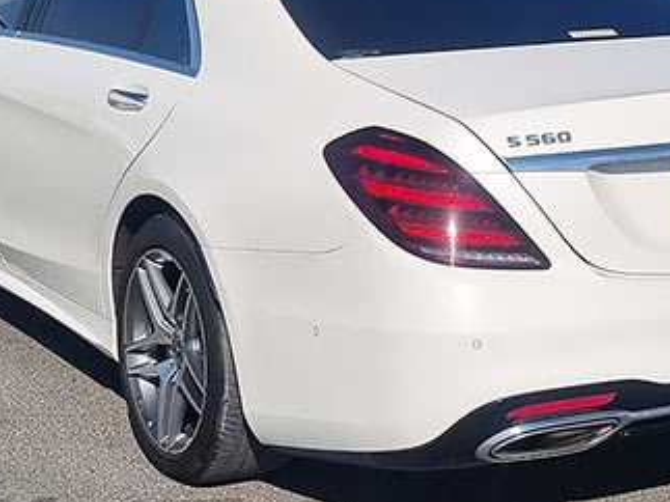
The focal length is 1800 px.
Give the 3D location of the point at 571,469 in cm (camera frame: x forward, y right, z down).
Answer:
(509, 67, 62)

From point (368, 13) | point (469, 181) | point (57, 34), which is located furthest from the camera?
point (57, 34)

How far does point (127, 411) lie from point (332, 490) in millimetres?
891

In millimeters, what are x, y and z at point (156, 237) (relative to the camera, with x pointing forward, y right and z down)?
(4919, -485, -37)

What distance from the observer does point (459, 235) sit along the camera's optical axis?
4.14 m

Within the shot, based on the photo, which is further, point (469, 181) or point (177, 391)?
point (177, 391)

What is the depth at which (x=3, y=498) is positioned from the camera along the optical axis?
494 centimetres

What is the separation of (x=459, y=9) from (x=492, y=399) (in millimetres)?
1322

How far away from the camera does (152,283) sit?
5.02 metres

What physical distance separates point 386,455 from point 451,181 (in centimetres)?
67

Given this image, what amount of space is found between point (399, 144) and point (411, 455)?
73 cm

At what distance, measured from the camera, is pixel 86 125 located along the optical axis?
17.5 feet

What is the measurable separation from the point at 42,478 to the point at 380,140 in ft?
5.00

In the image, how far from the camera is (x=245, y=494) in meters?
4.95

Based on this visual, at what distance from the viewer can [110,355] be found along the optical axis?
5.39m

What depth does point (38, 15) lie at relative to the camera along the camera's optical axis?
5.96 m

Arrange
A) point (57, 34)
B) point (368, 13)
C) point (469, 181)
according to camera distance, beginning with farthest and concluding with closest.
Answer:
point (57, 34) > point (368, 13) > point (469, 181)

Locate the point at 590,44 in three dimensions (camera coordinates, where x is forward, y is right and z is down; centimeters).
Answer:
(479, 68, -55)

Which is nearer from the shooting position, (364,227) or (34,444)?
(364,227)

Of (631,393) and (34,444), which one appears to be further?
(34,444)

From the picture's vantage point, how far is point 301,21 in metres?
4.82

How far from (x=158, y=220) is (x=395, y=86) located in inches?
33.4

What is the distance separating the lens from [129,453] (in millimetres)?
5292
